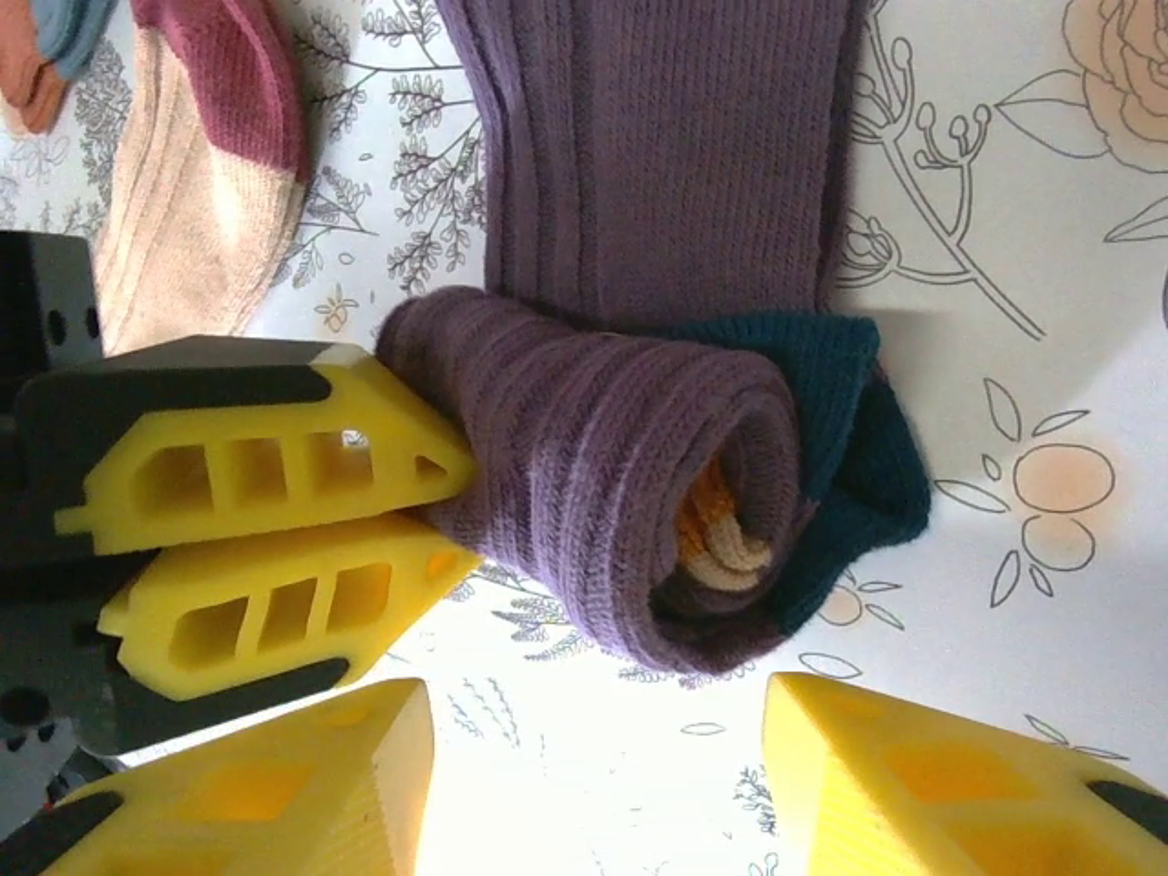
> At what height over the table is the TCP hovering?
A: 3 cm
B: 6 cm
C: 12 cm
B
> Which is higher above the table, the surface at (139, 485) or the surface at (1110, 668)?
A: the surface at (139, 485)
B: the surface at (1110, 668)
A
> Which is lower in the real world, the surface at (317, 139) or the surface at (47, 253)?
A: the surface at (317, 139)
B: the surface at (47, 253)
A
